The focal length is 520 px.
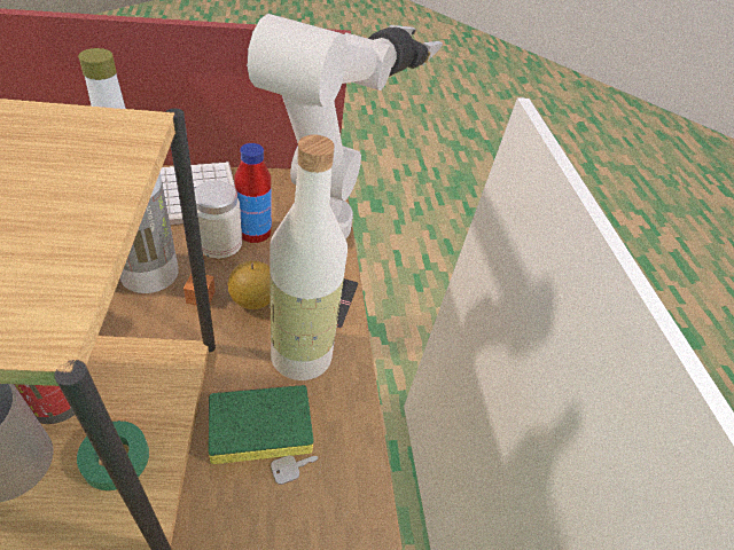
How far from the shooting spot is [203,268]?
52.9 cm

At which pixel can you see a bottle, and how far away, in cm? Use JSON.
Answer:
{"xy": [307, 269], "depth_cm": 48.4}

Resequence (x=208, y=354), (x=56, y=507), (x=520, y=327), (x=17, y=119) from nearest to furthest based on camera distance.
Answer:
(x=17, y=119)
(x=56, y=507)
(x=208, y=354)
(x=520, y=327)

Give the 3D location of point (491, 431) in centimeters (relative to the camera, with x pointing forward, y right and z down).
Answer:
(97.1, 22.7, 28.6)

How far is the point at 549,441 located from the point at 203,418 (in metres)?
0.494

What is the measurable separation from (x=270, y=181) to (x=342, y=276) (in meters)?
0.249

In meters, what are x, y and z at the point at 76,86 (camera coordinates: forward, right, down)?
(0.901, -0.513, -0.333)

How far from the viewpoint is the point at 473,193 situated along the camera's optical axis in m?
2.398

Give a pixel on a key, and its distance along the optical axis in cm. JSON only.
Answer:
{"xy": [288, 469], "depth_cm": 54.2}

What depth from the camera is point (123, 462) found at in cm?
30.9

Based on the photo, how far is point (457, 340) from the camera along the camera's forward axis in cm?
114.9

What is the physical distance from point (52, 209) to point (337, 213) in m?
0.482

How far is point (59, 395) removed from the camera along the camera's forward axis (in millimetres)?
505

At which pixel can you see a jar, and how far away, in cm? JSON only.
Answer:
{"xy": [218, 218], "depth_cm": 67.8}

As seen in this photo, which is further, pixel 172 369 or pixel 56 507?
pixel 172 369

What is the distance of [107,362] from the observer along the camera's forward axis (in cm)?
58.6

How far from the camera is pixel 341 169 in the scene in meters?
0.690

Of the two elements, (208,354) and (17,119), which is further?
(208,354)

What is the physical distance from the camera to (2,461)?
0.435 m

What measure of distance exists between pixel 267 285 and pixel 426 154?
2.051 meters
